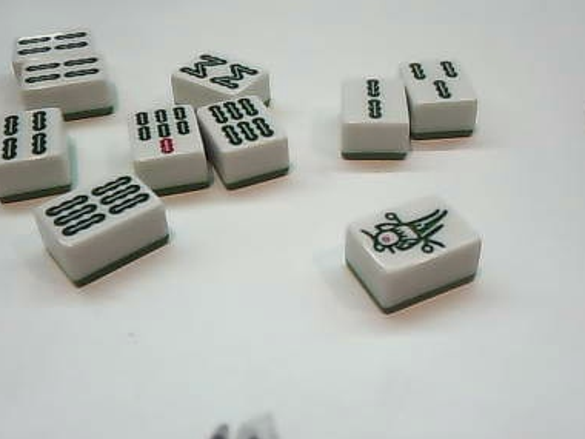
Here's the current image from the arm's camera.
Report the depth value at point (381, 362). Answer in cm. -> Approximately 25.3cm
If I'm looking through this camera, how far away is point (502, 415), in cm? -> Approximately 23.5cm
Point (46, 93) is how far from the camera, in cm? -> Approximately 37.4cm
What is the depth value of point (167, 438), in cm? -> Approximately 23.4cm
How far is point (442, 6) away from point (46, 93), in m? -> Approximately 0.271m
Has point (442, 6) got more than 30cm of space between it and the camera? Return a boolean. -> True
